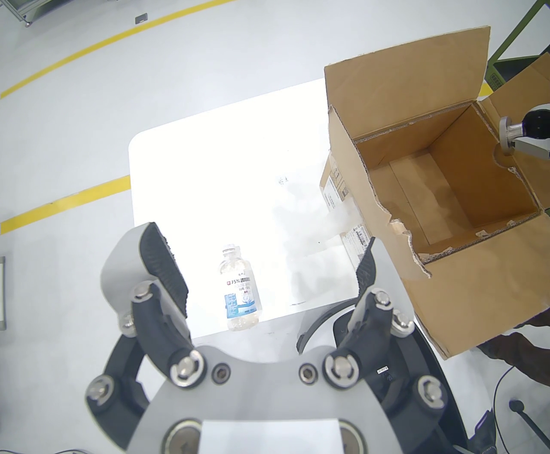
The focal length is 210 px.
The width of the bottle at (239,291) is 3.0 inches.
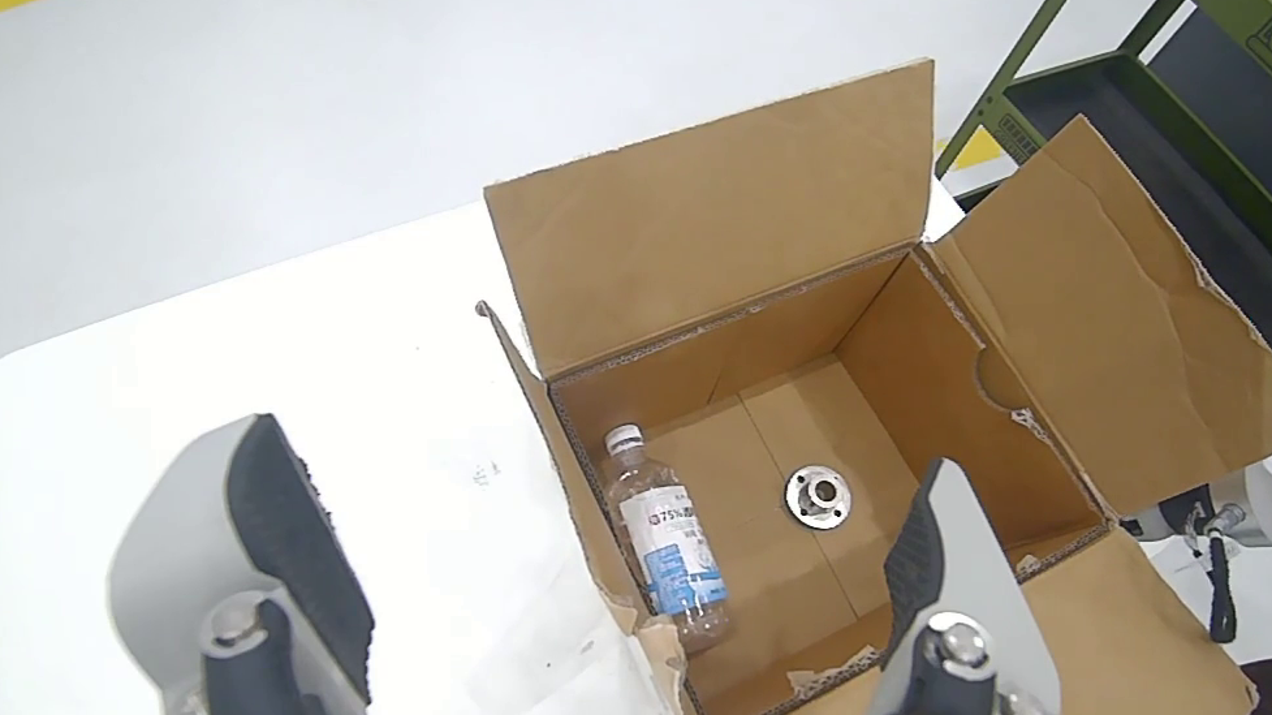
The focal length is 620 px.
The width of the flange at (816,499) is 2.3 inches.
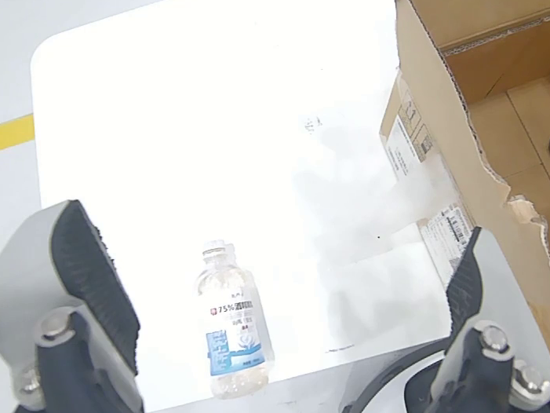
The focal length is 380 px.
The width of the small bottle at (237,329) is 2.9 inches.
